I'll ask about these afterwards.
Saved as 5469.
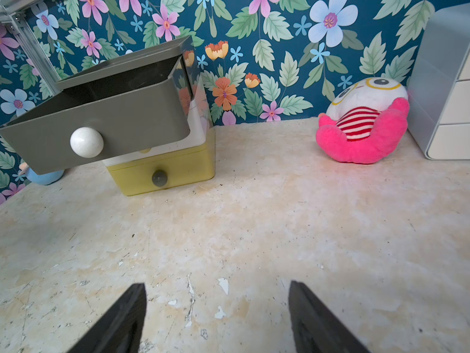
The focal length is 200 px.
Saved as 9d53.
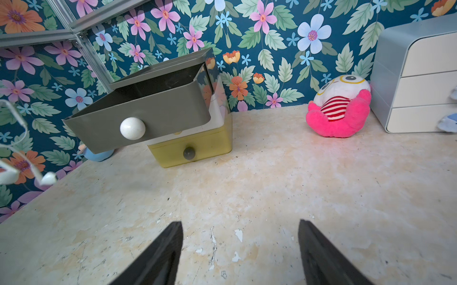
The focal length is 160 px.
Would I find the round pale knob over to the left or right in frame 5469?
left
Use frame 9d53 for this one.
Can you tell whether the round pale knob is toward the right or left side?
left
